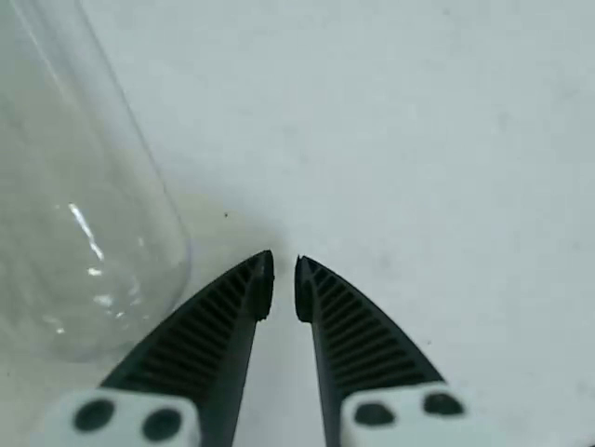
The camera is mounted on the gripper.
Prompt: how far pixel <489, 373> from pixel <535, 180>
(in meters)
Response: 0.096 m

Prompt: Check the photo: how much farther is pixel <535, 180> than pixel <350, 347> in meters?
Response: 0.095 m

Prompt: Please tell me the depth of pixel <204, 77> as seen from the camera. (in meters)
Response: 0.143 m

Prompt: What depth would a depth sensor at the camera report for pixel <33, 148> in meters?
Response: 0.127 m

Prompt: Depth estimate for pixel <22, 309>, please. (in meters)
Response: 0.136 m

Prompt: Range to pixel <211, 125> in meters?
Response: 0.146 m

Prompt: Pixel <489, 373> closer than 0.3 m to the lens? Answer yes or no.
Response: Yes

